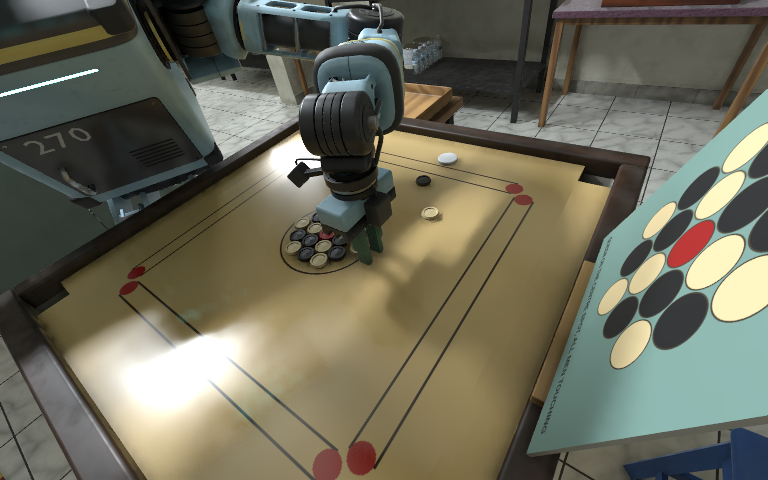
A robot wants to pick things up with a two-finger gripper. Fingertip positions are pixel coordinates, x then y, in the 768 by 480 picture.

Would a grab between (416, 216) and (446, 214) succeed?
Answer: Yes

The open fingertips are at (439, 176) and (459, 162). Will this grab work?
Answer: No

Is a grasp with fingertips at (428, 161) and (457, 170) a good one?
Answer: No

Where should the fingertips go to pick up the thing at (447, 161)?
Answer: [[434, 156], [462, 165]]

